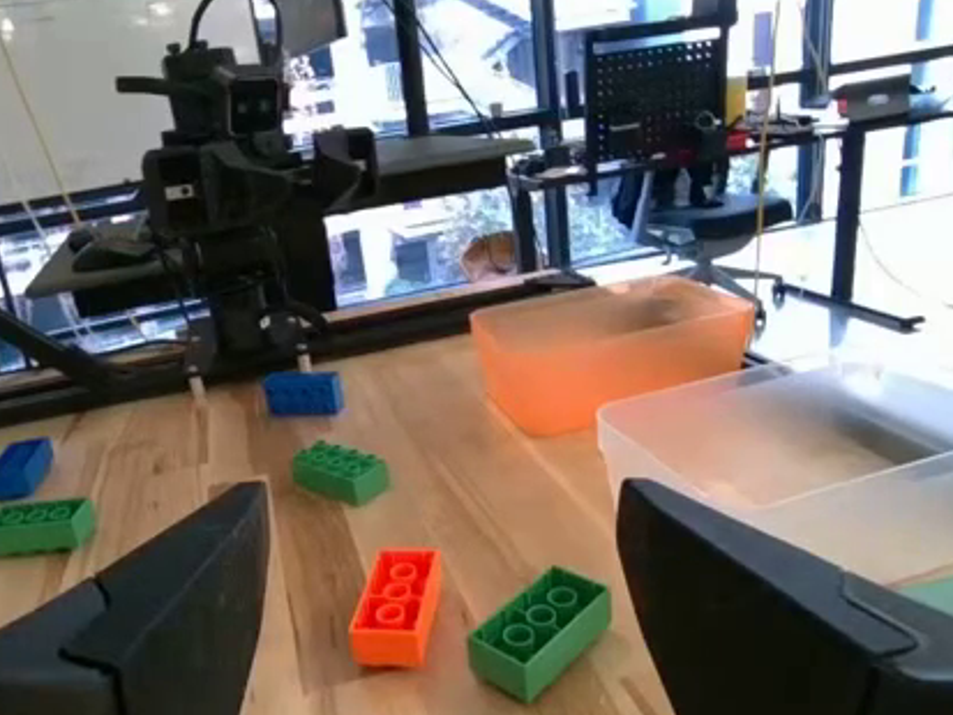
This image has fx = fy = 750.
Which is it in the photo: is the red-orange block at (395,607) to the left or to the right of the green block at (548,623)?
Left
Does moving the gripper forward 3.3 in result in the fingertips stopping short of the green block at (548,623)? True or false?
True
